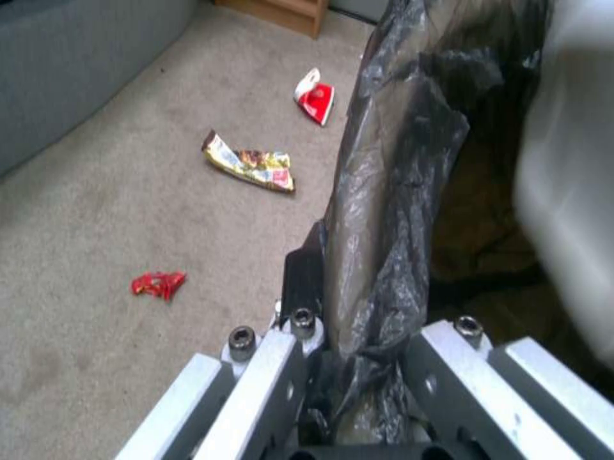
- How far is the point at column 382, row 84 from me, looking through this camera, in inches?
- The point at column 382, row 84 sits about 5.0 in away.
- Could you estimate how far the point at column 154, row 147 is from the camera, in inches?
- 25.2 in from the camera.
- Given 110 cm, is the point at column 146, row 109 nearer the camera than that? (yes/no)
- yes
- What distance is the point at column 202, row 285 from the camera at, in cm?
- 49.3 cm or so.
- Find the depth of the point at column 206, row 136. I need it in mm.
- 701 mm, roughly.
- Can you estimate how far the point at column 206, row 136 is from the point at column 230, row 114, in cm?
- I'd say 9.2 cm.
